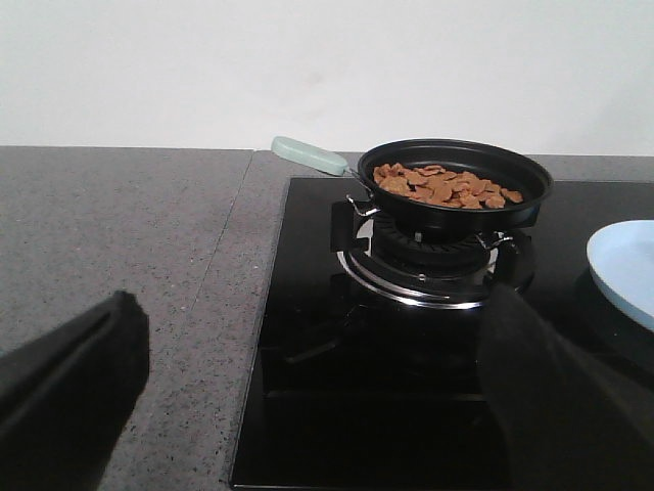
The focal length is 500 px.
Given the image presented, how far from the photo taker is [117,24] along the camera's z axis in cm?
64.1

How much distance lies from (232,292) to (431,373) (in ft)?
0.60

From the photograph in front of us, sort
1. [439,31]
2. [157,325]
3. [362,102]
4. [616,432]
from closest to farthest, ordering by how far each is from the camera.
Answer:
[616,432] → [157,325] → [439,31] → [362,102]

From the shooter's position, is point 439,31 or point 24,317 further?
point 439,31

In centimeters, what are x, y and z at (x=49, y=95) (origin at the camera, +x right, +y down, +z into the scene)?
(-37.9, -17.3, 68.8)

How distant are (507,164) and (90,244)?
414 mm

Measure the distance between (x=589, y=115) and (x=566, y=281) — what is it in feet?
1.17

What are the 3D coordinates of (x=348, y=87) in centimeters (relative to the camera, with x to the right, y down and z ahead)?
(2.9, -18.4, 68.1)

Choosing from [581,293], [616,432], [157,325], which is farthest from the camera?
[581,293]

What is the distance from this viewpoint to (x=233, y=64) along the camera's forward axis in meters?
0.67

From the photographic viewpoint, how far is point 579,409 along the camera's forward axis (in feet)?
0.25

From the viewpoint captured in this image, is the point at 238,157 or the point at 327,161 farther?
the point at 238,157

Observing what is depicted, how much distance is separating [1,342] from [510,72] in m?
0.64

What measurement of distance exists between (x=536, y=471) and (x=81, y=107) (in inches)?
29.33

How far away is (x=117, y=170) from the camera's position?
655mm

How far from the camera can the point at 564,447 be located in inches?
3.07

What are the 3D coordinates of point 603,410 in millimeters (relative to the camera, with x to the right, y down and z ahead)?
(39, 26, 71)

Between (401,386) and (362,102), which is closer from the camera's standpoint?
(401,386)

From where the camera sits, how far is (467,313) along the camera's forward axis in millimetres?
405

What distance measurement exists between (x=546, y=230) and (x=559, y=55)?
27.1 centimetres

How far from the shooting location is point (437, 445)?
0.30 metres

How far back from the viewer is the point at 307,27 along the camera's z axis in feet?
2.10

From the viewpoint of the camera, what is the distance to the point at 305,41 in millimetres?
650
